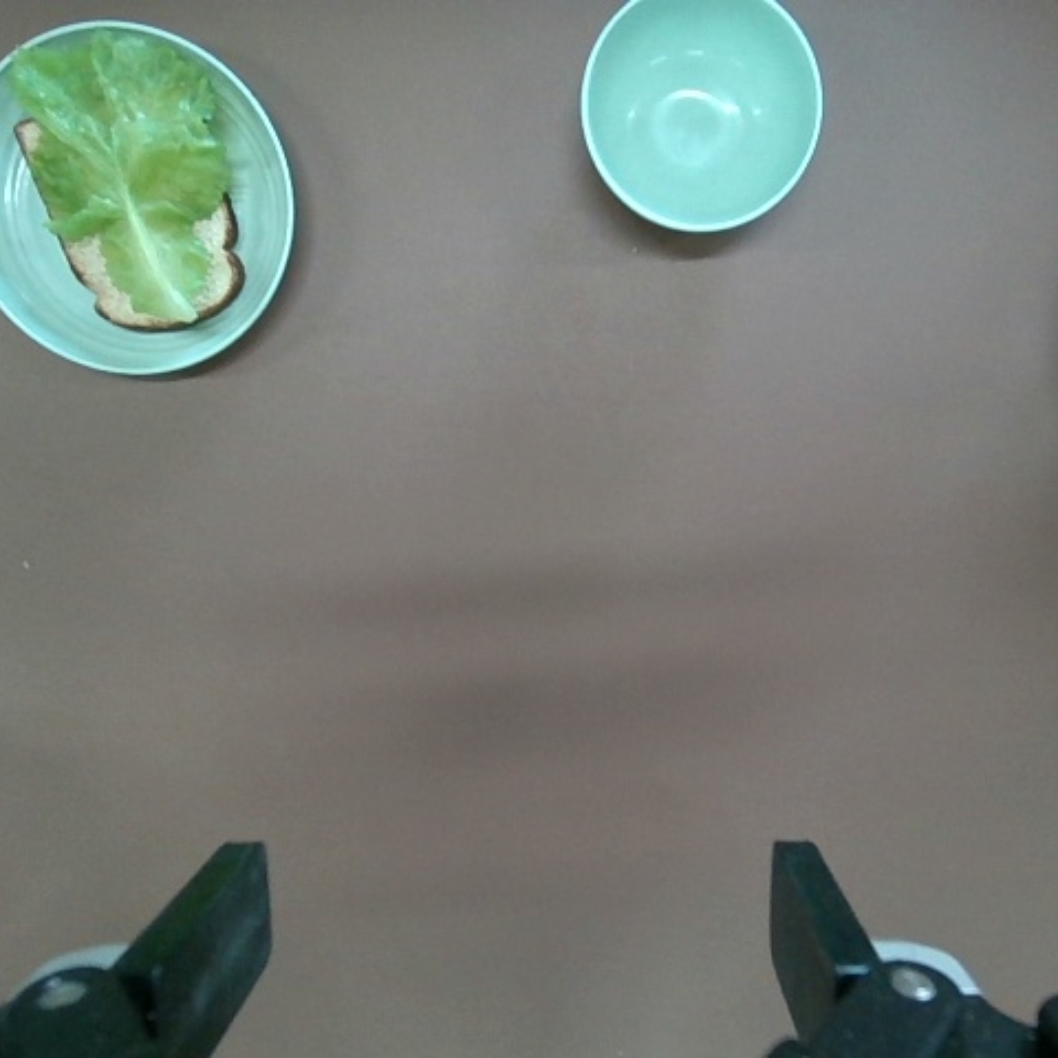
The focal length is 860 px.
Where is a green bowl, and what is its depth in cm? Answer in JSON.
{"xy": [704, 89], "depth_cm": 50.4}
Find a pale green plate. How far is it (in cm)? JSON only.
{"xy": [18, 258], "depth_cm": 51.8}
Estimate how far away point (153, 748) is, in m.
0.585
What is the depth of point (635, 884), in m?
0.605
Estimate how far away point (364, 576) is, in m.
0.566
